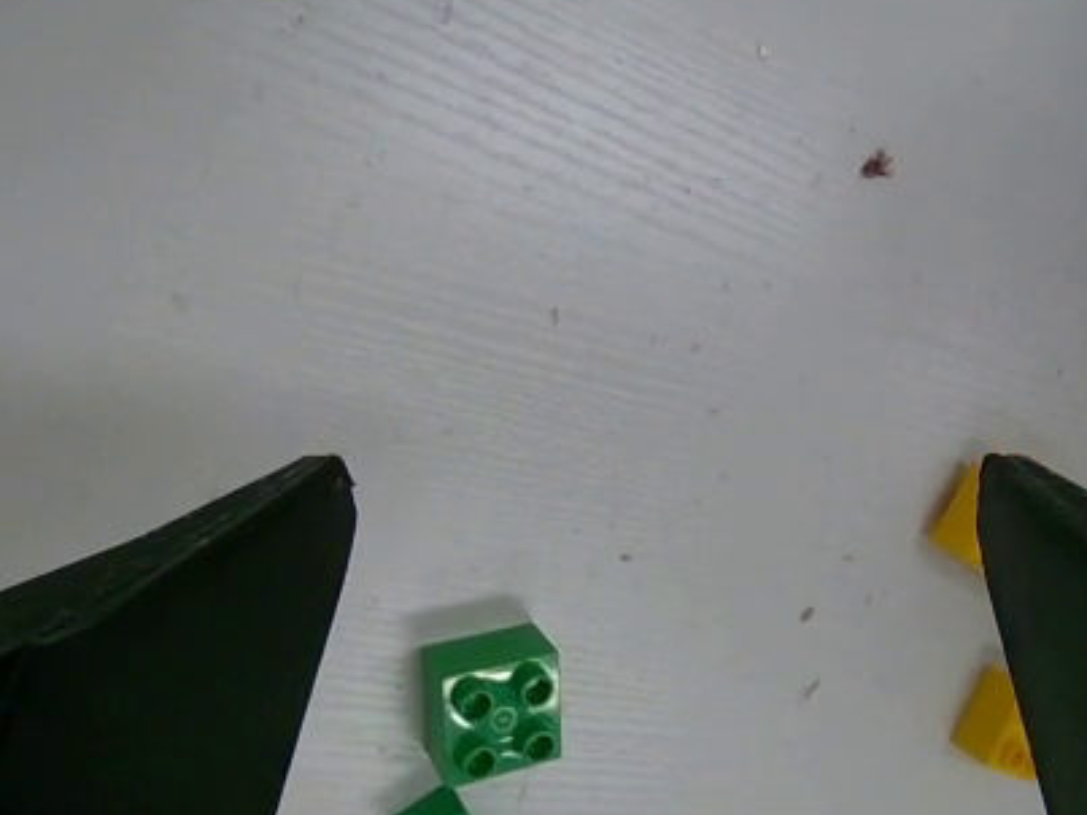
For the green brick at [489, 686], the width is 1.4 in.
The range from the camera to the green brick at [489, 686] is 10.4 in.
